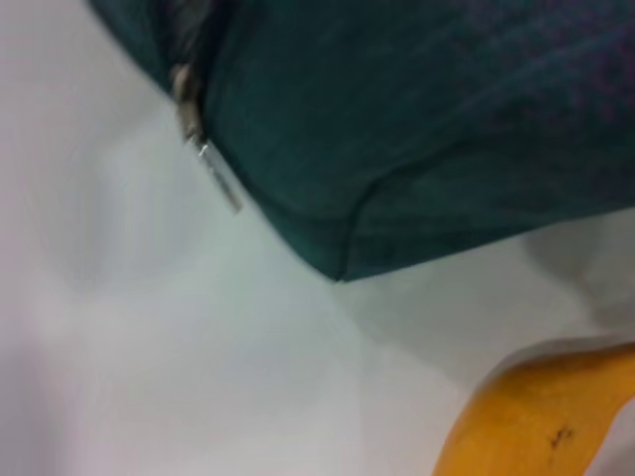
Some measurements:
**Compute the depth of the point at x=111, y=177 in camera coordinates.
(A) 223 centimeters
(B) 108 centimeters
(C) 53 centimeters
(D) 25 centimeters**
D

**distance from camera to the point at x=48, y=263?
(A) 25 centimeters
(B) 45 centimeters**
A

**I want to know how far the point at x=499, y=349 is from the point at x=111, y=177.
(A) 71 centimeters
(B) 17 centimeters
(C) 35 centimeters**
B

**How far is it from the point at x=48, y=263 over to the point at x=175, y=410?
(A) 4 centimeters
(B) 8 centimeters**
B

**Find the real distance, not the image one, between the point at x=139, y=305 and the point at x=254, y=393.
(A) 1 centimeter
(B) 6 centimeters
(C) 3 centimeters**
B

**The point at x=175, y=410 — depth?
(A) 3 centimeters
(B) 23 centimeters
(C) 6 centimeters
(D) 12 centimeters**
B

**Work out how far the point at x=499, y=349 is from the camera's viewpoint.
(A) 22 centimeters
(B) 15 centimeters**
A

